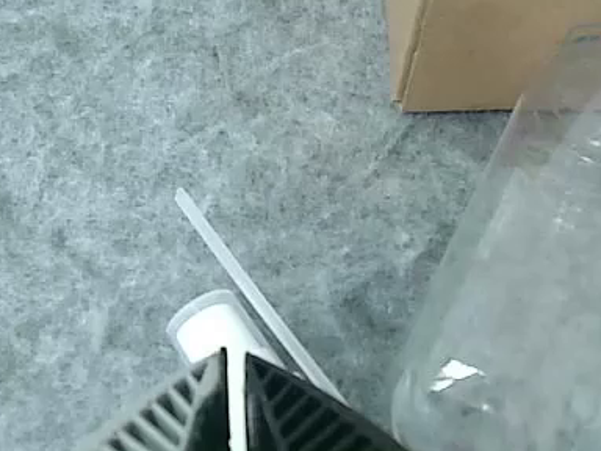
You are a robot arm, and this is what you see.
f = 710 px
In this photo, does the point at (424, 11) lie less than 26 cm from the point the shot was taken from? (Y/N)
Y.
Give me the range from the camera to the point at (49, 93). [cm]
18.5 cm.
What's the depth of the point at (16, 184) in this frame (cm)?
17.6 cm.
